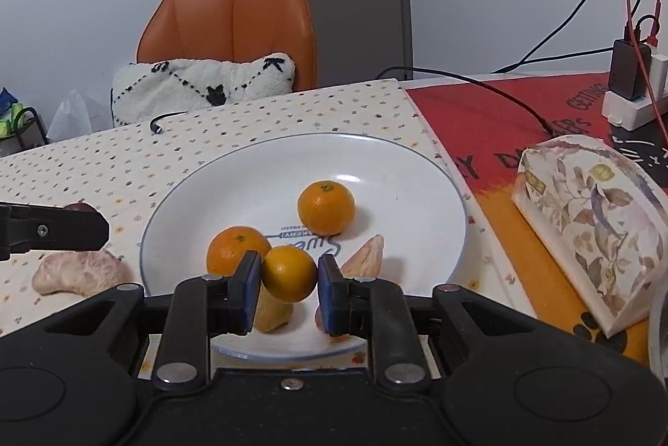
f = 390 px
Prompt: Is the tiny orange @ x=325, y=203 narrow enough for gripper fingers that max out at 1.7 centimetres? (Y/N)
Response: N.

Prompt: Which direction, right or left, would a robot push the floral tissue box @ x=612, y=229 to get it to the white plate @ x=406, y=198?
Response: Left.

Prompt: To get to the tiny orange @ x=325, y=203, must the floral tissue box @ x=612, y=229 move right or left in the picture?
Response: Left.

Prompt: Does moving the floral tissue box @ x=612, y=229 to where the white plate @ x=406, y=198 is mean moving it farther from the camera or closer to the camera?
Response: Farther.

